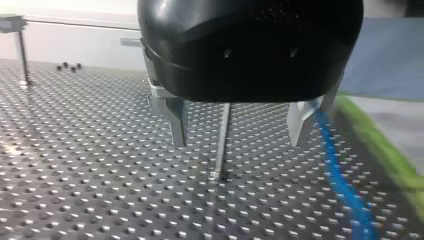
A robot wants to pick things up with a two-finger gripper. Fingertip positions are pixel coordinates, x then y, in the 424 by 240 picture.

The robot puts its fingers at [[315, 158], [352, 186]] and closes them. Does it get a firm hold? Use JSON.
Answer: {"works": false, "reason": "slips"}

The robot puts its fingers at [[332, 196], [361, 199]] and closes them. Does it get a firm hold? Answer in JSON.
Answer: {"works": true}

